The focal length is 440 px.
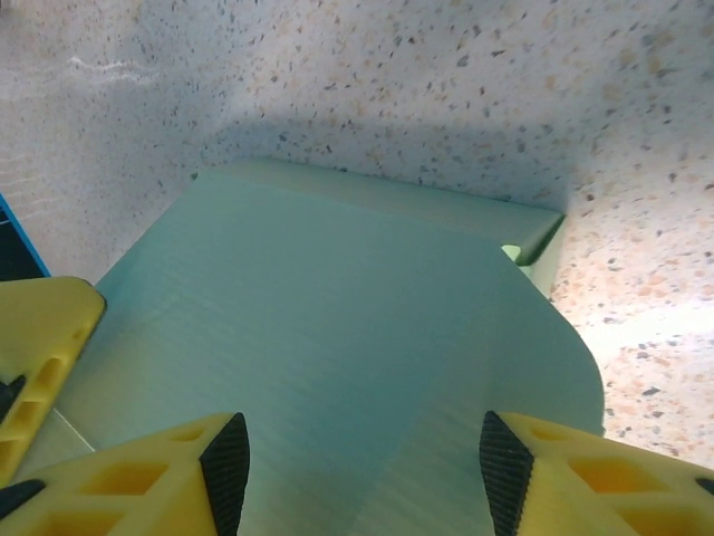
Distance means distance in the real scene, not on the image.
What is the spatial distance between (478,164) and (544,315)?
0.212 feet

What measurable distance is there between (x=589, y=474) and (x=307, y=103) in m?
0.175

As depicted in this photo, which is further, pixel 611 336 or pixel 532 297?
pixel 611 336

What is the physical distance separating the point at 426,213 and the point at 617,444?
0.301 ft

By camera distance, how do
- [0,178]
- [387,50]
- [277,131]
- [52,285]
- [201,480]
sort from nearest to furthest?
[201,480] < [52,285] < [387,50] < [277,131] < [0,178]

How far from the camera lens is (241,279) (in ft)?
0.503

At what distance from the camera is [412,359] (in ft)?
0.382

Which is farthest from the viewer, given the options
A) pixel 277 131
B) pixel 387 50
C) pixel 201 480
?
pixel 277 131

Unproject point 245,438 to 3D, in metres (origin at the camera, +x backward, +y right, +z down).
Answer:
(-0.092, -0.024, 0.035)

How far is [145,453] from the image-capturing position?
71mm

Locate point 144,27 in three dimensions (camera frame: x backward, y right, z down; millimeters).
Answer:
(-244, -121, -138)

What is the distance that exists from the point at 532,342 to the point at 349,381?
0.049 meters

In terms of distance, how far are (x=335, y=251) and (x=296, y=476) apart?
6.9cm

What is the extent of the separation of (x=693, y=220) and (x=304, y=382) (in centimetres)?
12.0

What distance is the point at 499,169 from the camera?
0.501 ft

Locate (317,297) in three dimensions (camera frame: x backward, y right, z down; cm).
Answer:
(-13.8, -1.3, 0.8)

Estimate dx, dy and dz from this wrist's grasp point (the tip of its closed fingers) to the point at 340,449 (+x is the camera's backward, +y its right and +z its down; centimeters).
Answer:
(-1.7, -0.6, 1.0)

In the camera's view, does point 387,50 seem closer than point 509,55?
No

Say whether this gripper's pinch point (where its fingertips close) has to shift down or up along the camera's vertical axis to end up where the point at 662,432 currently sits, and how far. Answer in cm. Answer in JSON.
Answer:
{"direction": "down", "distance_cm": 2.2}

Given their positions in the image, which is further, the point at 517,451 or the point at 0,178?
the point at 0,178

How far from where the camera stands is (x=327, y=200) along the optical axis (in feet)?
0.532

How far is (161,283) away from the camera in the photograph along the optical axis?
165mm

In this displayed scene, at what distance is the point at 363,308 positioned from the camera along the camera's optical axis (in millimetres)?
130

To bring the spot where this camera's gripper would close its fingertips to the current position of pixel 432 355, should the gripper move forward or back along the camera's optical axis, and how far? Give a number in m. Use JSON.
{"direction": "forward", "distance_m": 0.022}

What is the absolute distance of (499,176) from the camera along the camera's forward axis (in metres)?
0.154

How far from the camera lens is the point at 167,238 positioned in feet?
0.588

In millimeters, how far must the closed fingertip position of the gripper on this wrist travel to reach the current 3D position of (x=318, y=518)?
28
